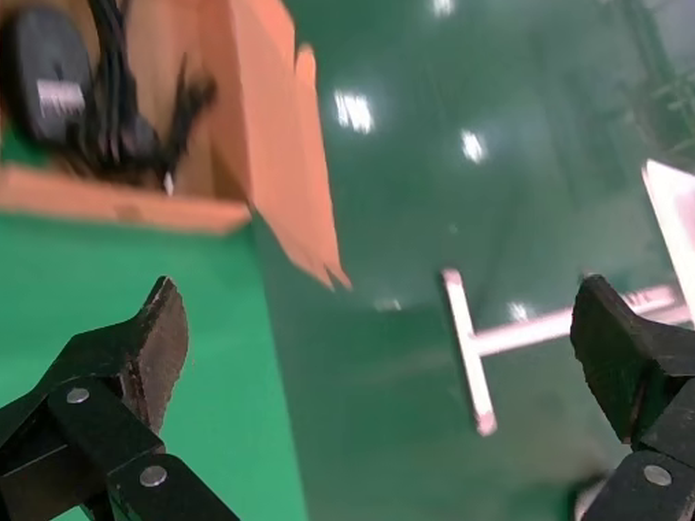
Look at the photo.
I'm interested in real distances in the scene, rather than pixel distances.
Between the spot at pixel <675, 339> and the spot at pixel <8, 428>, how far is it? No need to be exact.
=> It's about 5 inches.
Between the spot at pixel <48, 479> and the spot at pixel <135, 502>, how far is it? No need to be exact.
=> It's about 1 inch.
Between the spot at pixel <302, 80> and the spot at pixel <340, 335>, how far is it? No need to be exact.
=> It's about 12 inches.
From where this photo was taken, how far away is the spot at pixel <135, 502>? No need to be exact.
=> The camera is 3 inches from the spot at pixel <135, 502>.
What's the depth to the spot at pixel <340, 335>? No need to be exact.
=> Estimated at 22 inches.
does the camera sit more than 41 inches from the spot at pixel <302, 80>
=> No
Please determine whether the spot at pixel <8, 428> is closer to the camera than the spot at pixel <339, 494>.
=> Yes
